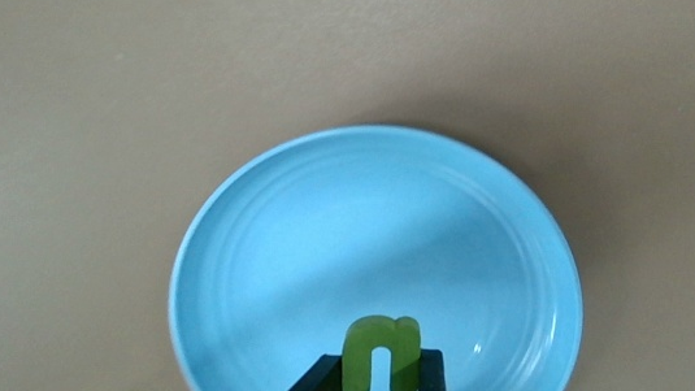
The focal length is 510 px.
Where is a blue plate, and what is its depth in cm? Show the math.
Pixel: (352, 222)
Edge pixels: (174, 266), (579, 285)
Size in pixels = √((579 - 174)² + (285 - 266)²) = 405 px
True size ≈ 18.7 cm
Depth = focal length × true size / size in pixels = 510 × 18.7 / 405 = 23.5 cm
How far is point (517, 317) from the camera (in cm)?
25.4
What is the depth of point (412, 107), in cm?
23.7
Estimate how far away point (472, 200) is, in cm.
23.9
